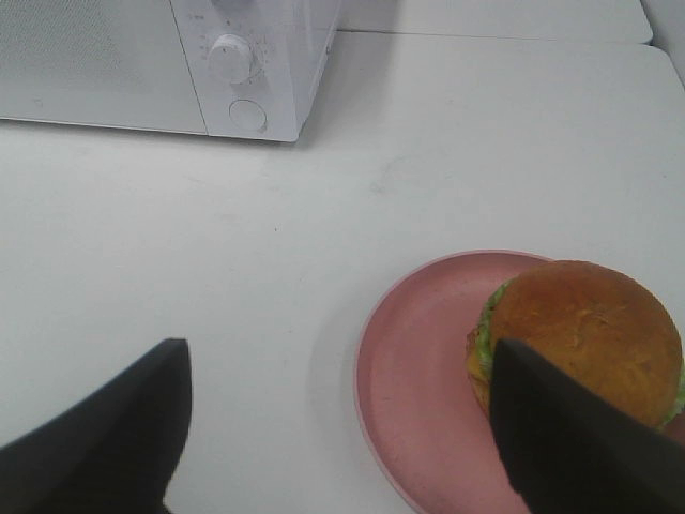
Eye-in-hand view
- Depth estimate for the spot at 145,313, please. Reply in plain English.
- The spot at 145,313 sits 42.1 cm from the camera.
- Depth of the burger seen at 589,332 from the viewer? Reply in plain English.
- The depth of the burger seen at 589,332 is 28.9 cm.
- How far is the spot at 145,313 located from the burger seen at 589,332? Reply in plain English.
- A straight line from the spot at 145,313 to the burger seen at 589,332 would be 31.6 cm long.
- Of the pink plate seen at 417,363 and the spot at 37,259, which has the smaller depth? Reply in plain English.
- Of the pink plate seen at 417,363 and the spot at 37,259, the shallower in depth is the pink plate seen at 417,363.
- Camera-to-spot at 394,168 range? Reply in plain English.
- From where the picture was taken, the spot at 394,168 is about 52.4 cm away.
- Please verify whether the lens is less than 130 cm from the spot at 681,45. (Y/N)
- Y
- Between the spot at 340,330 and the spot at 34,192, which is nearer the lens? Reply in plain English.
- Looking at the spot at 34,192 and the spot at 340,330, the camera sits closer to the spot at 340,330.
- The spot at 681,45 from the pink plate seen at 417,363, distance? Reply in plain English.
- As the crow flies, the spot at 681,45 to the pink plate seen at 417,363 is 51.4 cm.
